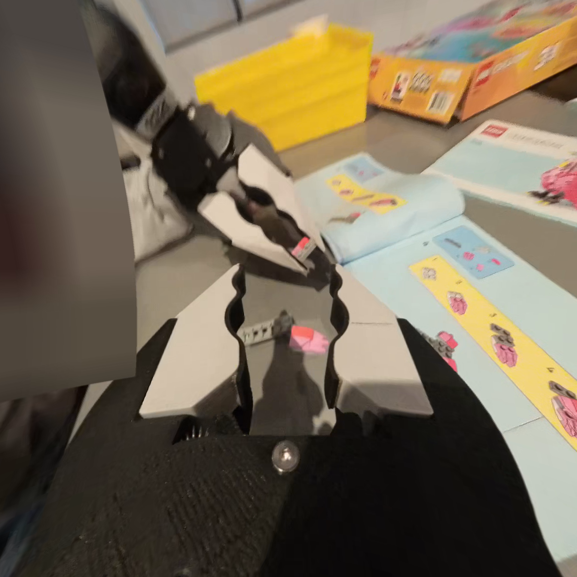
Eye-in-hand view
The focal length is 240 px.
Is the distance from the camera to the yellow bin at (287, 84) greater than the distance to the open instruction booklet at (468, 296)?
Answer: Yes.
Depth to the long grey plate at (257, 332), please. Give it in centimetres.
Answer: Approx. 21 centimetres.
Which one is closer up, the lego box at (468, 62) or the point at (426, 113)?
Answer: The lego box at (468, 62).
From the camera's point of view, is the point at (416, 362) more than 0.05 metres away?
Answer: Yes.
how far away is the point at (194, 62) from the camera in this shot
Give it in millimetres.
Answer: Approx. 2178 millimetres.
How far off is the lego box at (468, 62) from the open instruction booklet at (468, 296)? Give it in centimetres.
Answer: Approx. 30 centimetres.
